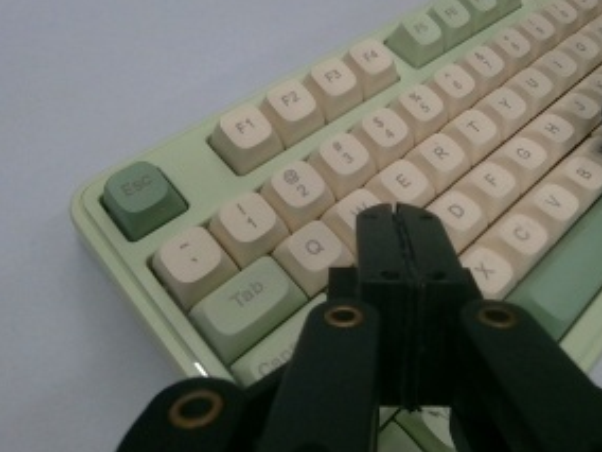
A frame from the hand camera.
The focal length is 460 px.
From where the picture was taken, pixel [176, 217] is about 14.2 cm away.
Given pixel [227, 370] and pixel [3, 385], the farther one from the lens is pixel [3, 385].
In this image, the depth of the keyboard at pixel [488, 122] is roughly 16.0 cm.
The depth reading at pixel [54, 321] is 15.6 cm.
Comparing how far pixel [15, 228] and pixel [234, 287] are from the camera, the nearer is pixel [234, 287].
